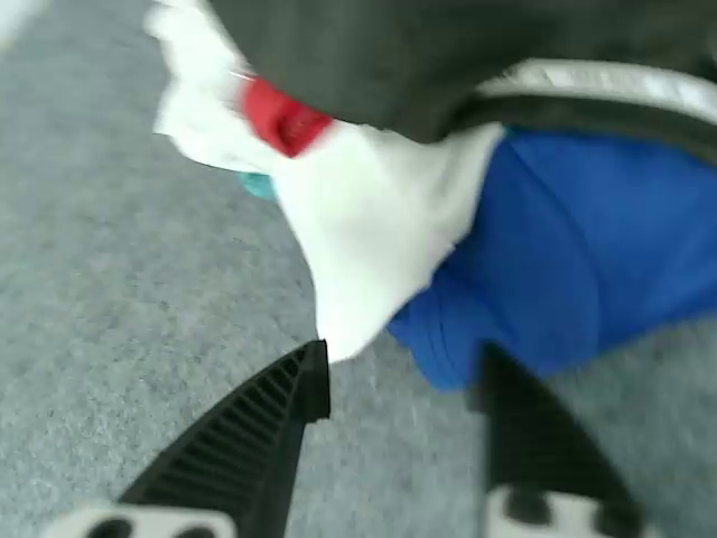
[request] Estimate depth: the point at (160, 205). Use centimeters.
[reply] 30 centimeters
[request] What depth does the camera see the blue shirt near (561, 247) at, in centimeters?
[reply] 19 centimeters
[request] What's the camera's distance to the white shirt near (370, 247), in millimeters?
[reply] 192 millimeters
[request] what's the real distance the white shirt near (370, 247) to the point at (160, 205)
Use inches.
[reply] 7 inches
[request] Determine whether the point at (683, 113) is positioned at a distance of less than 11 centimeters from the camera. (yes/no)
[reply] no
